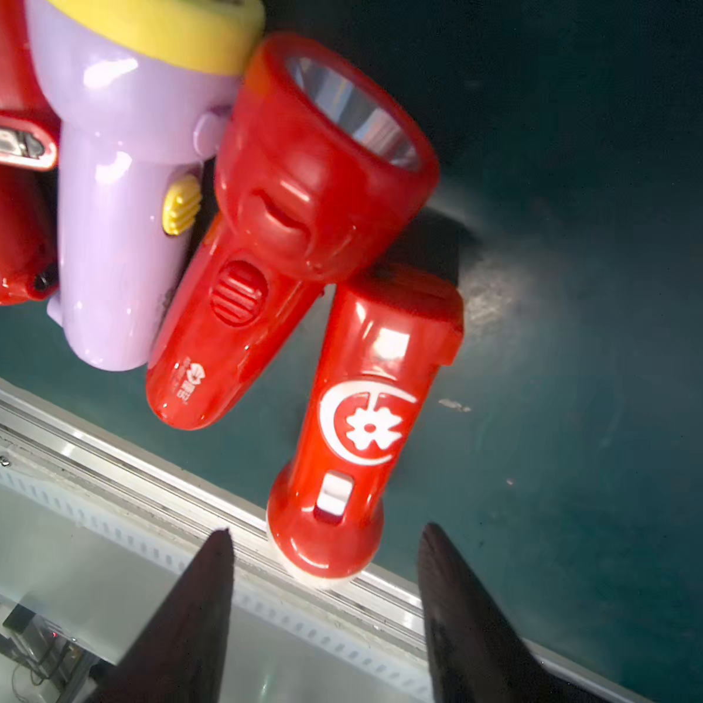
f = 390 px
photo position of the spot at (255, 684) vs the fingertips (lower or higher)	lower
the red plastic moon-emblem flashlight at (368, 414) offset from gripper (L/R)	1.1 centimetres to the right
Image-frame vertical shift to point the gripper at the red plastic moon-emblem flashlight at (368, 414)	up
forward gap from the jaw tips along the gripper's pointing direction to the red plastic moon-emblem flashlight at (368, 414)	3.3 centimetres
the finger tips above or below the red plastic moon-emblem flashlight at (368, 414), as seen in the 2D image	below
